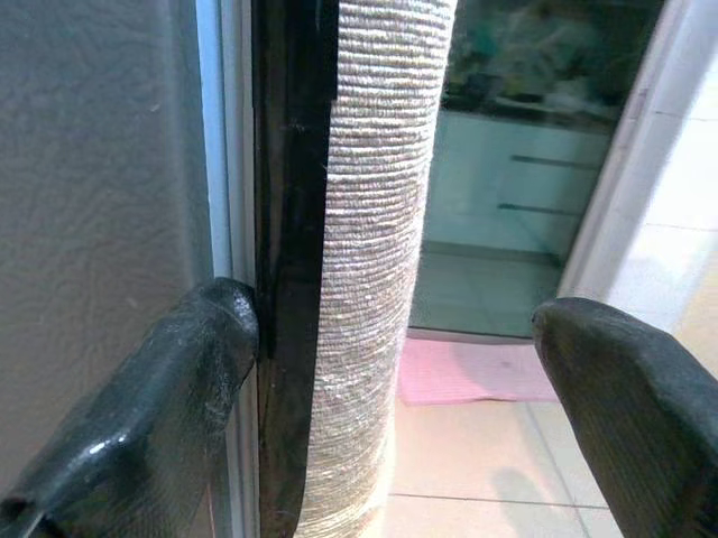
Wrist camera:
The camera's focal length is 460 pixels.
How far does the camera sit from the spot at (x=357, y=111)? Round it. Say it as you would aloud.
three inches
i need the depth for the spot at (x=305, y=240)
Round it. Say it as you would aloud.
three inches
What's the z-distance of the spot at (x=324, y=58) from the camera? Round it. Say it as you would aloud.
three inches
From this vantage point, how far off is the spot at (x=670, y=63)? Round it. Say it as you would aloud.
forty inches
